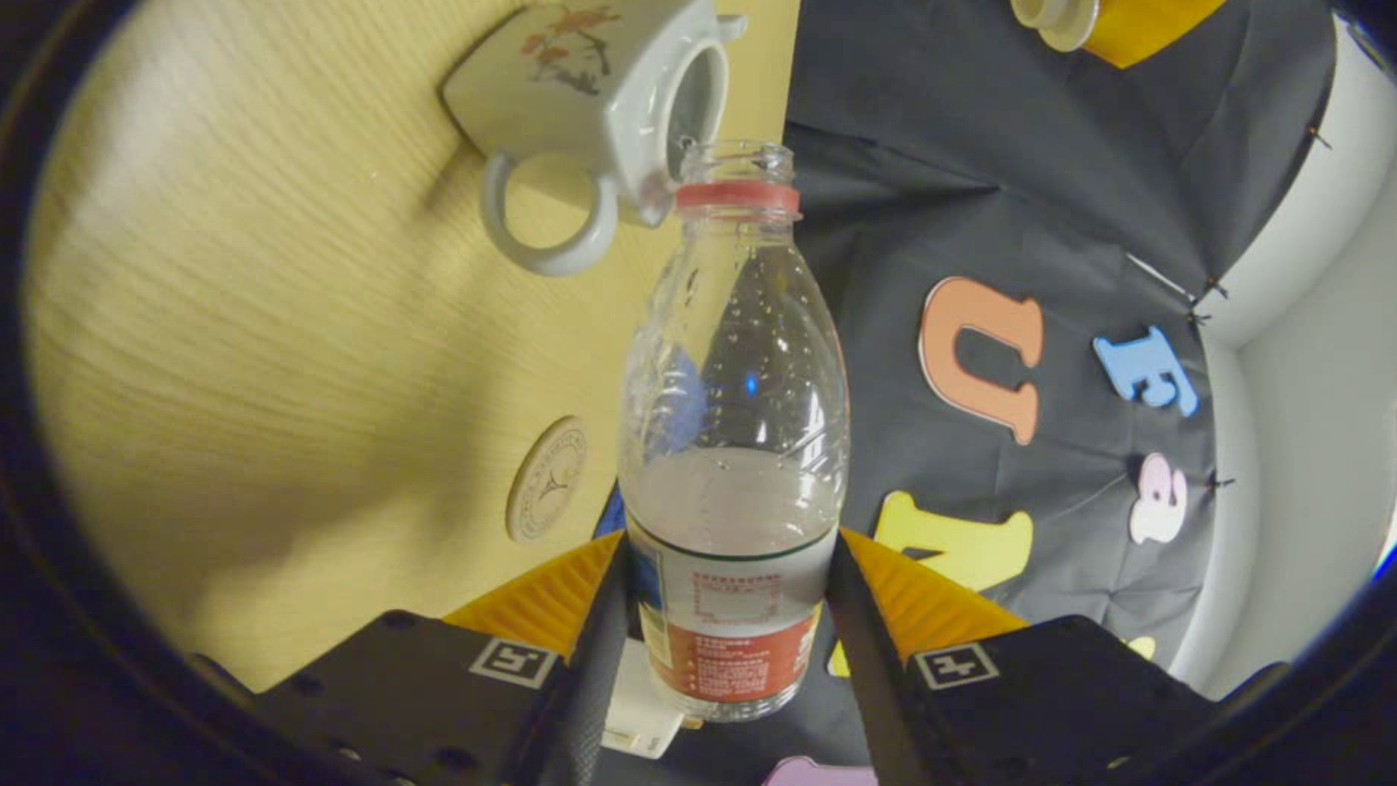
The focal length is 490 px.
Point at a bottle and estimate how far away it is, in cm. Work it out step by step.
Position in the image: (731, 446)
Opposite edges: (620, 431), (848, 431)
Span in the image = 848 - 620 = 228 px
Real span ≈ 5.3 cm
Depth = focal length × real span / span in the image = 490 × 5.3 / 228 = 11.4 cm
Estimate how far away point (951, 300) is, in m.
0.75
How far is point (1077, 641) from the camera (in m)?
0.06
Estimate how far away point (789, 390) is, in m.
0.11
